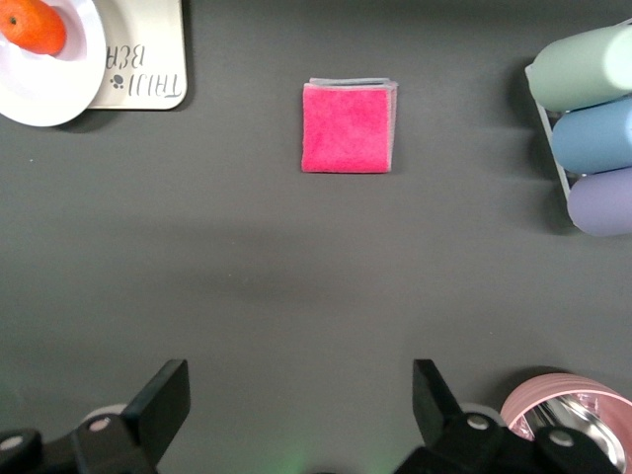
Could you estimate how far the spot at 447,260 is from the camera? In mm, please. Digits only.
554
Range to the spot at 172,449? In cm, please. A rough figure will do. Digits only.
71
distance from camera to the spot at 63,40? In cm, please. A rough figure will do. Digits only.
53
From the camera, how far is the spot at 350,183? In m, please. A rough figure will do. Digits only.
0.54
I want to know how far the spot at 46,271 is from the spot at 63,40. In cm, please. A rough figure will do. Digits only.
36
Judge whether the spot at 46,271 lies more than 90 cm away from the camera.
No.
